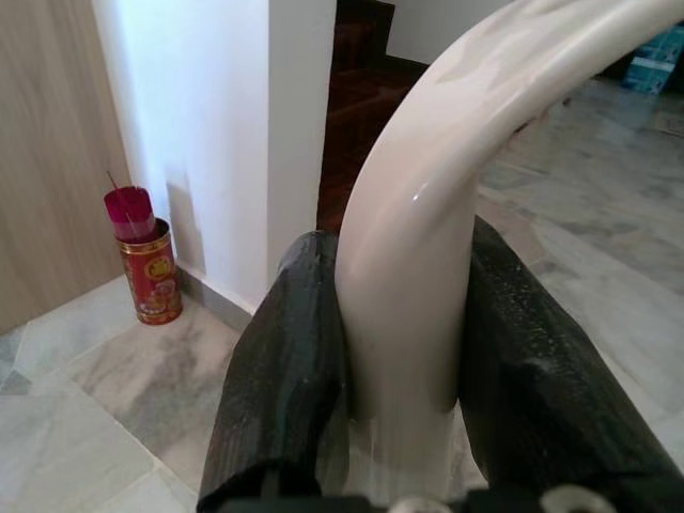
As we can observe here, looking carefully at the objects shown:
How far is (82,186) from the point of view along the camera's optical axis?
93.9cm

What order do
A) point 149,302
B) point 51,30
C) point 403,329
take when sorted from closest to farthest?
point 403,329 < point 51,30 < point 149,302

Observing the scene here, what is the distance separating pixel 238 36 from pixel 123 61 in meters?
0.331

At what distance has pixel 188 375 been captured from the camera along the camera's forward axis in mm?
904

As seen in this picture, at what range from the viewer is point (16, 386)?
2.793 ft

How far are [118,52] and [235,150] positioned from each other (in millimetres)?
331

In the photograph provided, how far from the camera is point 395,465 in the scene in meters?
0.081

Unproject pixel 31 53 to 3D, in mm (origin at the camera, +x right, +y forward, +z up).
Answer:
(-560, 776, 355)

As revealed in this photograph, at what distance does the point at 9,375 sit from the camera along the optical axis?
864mm

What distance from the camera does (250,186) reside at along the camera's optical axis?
0.794 m

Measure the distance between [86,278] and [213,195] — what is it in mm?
436

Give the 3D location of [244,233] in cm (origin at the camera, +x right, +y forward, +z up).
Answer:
(-19.6, 85.9, 3.5)

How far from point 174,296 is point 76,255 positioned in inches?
9.65

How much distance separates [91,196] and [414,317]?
1.078 meters

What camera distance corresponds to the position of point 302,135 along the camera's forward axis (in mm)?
773

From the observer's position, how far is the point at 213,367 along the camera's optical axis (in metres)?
0.925

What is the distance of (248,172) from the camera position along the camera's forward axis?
783 mm

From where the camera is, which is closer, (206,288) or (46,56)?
(46,56)

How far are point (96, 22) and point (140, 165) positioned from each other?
11.22 inches

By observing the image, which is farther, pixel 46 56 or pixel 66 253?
pixel 66 253

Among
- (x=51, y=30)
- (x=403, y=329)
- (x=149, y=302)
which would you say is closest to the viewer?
(x=403, y=329)

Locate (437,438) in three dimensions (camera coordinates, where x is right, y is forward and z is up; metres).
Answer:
(0.018, 0.081, -0.035)

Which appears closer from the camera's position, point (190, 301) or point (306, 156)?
point (306, 156)
